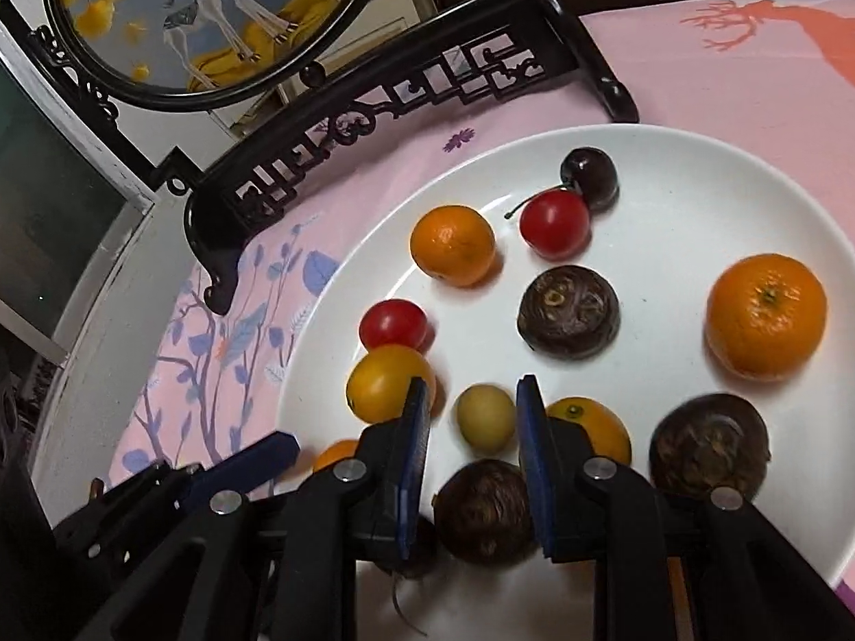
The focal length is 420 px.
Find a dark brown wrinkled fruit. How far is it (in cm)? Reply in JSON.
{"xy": [568, 316], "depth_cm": 15.6}
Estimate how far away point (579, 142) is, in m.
0.20
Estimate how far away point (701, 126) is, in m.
0.21
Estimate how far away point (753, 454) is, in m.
0.10
